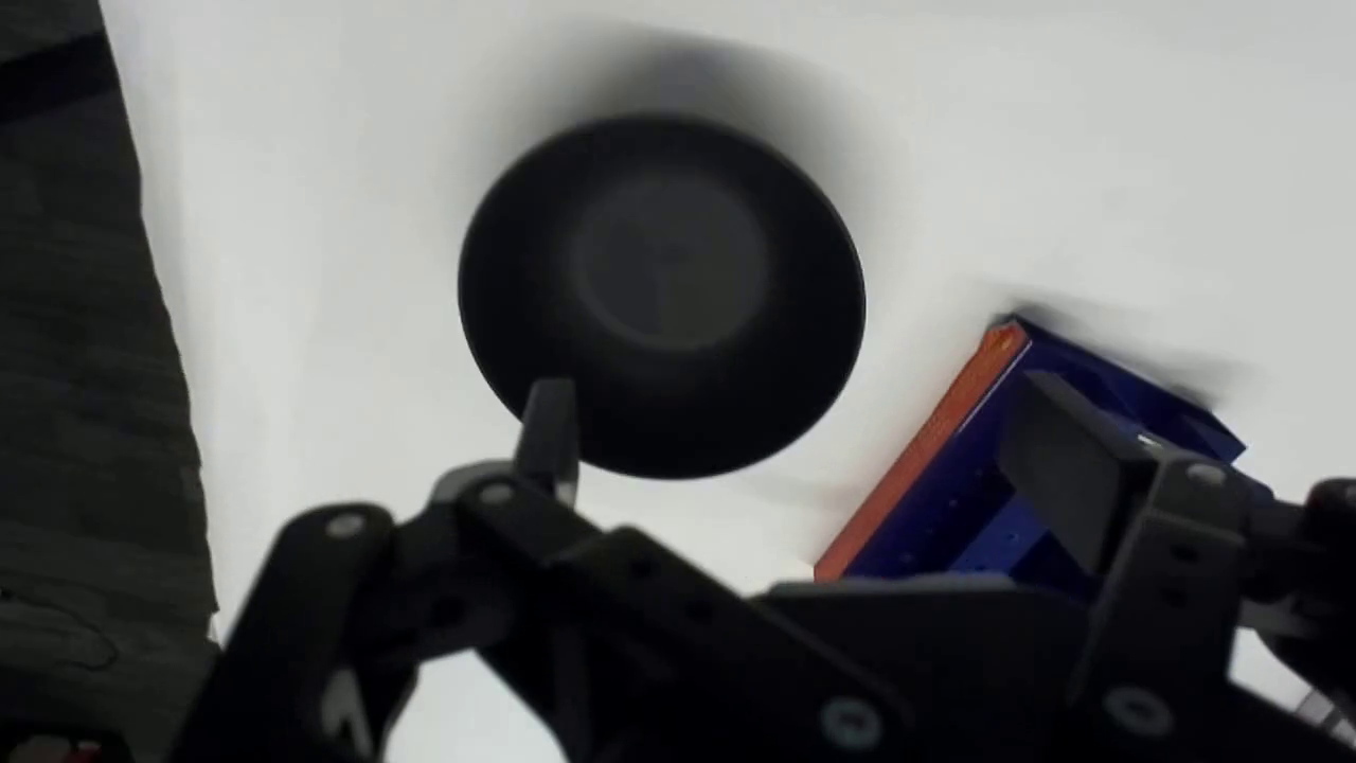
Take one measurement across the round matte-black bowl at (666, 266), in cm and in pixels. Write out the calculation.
Physical span ≈ 17.8 cm
Edge pixels: (494, 185), (832, 403)
Span in pixels = √((832 − 494)² + (403 − 185)²) = 402 px
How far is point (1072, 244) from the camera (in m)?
0.379
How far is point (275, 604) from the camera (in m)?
0.089
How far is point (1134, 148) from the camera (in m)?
0.357
